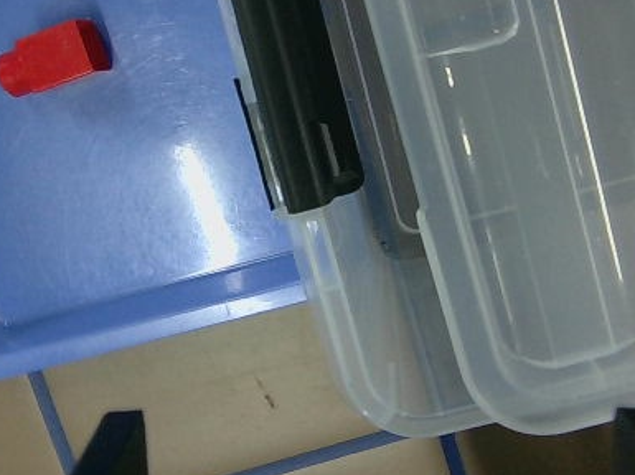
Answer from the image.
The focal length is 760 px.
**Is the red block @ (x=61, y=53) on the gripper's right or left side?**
left

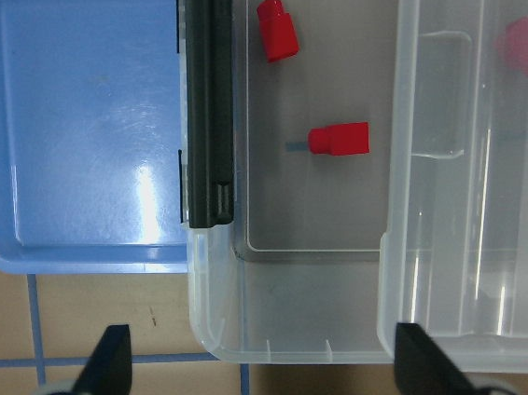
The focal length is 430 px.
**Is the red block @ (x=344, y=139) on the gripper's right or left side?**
right

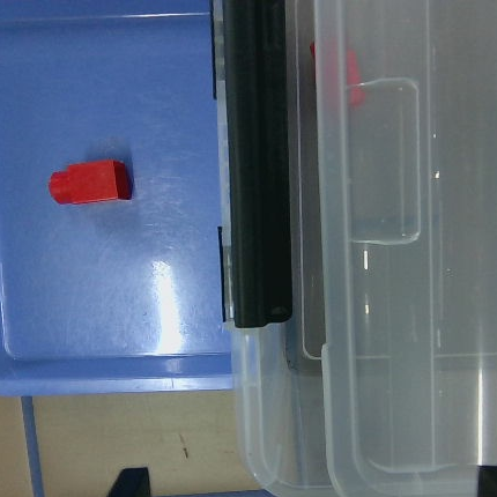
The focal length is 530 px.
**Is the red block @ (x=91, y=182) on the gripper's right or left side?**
left

